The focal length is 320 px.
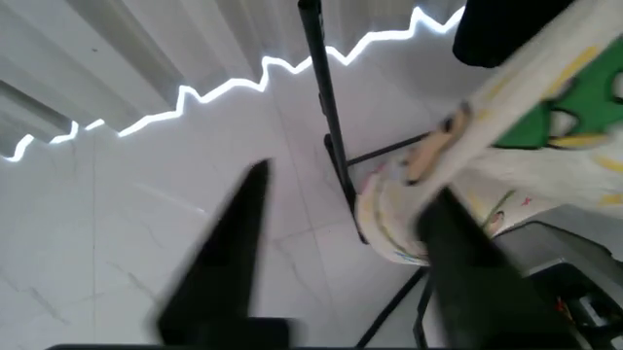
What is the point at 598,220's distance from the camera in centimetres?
94.3

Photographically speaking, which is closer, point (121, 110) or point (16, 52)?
point (16, 52)

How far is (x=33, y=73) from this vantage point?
0.974 m

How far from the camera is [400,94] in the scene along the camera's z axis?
3.900 ft

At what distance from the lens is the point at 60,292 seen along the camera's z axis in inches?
42.83

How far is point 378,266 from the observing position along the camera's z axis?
3.237 feet

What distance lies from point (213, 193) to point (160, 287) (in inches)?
14.00

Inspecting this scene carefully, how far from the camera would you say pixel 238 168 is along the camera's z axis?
1.162m

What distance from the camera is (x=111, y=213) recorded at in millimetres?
1158

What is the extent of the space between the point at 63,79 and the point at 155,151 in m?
0.362

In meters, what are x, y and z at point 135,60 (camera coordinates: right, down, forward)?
(-0.575, -0.389, 1.043)

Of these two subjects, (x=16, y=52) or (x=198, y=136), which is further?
(x=198, y=136)

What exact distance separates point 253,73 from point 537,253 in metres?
1.059

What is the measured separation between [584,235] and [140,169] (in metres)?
1.505

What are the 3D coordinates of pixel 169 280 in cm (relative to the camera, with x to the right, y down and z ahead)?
(-46.4, 34.5, 105.2)

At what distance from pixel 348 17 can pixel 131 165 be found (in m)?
0.970

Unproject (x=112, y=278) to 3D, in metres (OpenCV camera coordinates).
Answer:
(-0.676, 0.349, 1.082)

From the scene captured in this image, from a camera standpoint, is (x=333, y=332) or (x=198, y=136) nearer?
(x=333, y=332)

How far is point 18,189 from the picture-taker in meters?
1.222

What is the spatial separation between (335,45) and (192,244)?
897mm

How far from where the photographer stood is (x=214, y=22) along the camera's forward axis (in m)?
0.999
